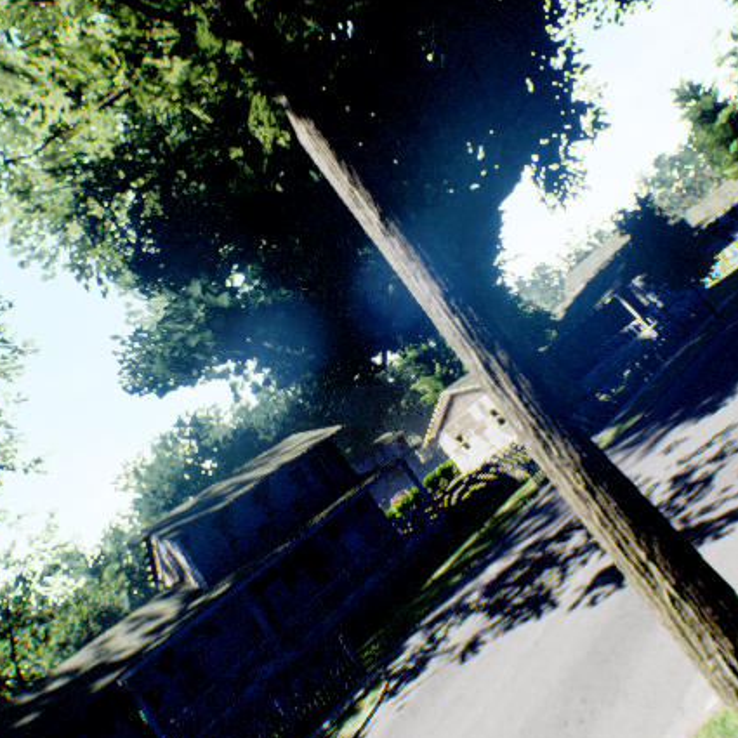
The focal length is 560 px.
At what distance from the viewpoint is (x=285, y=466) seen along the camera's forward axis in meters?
30.9

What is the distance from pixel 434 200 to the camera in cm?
2346

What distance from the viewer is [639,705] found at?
7.68 metres

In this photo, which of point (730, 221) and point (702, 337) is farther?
point (730, 221)

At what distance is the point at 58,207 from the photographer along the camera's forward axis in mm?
12980

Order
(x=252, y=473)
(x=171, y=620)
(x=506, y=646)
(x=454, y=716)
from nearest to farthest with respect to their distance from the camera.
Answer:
(x=454, y=716)
(x=506, y=646)
(x=171, y=620)
(x=252, y=473)

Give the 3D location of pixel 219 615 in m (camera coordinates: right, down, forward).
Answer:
(-7.26, 11.66, 27.46)

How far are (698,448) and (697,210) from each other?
5765cm

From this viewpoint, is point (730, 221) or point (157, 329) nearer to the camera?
point (157, 329)

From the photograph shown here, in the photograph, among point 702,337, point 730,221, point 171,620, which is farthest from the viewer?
point 730,221

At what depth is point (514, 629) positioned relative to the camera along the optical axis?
12.7 meters

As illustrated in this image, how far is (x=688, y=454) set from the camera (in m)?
14.9

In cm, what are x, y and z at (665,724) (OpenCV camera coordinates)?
(339, 406, 707)

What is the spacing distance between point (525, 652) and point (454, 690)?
1842mm

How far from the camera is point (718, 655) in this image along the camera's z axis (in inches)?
247

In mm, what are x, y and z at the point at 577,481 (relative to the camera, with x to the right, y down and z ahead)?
(2357, 1253, 6670)

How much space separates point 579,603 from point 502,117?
78.8 feet

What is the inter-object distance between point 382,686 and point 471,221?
1751 centimetres

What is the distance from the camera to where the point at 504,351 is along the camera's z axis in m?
6.97

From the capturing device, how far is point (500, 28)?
1034 inches

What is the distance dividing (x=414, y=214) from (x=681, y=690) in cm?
1923

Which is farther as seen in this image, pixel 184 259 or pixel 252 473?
pixel 252 473

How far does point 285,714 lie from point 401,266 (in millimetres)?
14425
